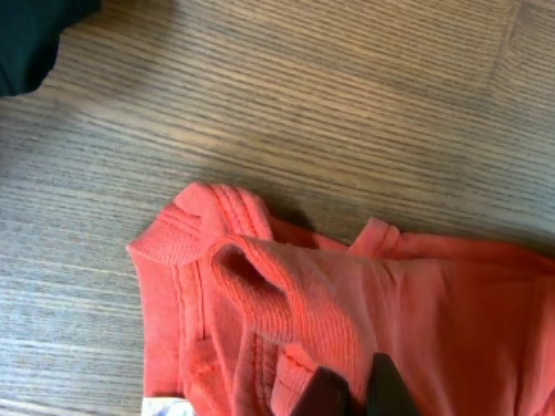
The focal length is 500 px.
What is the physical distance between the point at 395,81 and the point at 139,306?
0.470 feet

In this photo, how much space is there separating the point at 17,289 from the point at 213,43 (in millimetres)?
127

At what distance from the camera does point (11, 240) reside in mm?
215

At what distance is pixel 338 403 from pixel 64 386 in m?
0.192

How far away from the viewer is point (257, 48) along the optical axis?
19.8 cm

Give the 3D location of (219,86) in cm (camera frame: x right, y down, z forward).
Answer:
(-2.2, -4.8, 20.1)

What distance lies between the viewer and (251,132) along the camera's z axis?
0.206 meters

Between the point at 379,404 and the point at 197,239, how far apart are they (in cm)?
14.3

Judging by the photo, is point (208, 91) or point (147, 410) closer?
point (208, 91)

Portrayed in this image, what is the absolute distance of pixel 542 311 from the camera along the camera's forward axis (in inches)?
8.08

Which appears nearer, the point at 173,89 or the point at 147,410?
the point at 173,89

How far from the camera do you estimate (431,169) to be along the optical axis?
0.690ft

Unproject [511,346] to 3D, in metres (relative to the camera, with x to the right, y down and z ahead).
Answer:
(0.104, 0.062, 0.208)

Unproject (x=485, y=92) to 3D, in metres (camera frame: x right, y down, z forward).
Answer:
(0.090, -0.050, 0.203)

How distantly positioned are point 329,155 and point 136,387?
13.3cm

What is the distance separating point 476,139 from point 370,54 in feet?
0.196

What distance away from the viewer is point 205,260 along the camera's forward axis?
205 millimetres

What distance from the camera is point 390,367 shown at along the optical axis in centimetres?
8.4

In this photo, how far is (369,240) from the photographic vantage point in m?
0.214

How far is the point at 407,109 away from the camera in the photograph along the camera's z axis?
0.204 m
